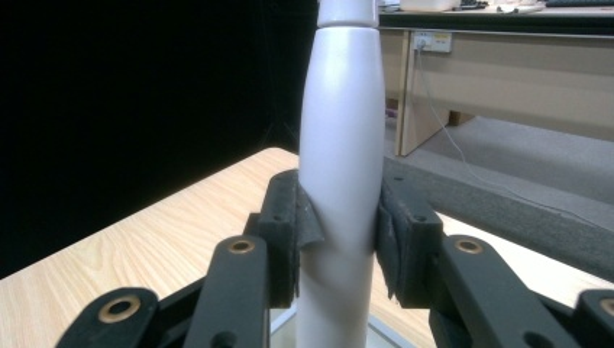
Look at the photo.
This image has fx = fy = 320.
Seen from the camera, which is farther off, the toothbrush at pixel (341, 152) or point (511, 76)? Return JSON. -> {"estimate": "point (511, 76)"}
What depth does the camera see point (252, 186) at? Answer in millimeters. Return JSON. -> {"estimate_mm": 520}
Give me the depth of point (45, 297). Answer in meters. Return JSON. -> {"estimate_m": 0.360}
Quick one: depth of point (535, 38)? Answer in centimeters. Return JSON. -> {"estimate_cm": 119.4}
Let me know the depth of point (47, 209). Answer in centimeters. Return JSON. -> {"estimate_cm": 65.6}
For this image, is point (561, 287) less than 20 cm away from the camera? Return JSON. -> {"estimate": false}
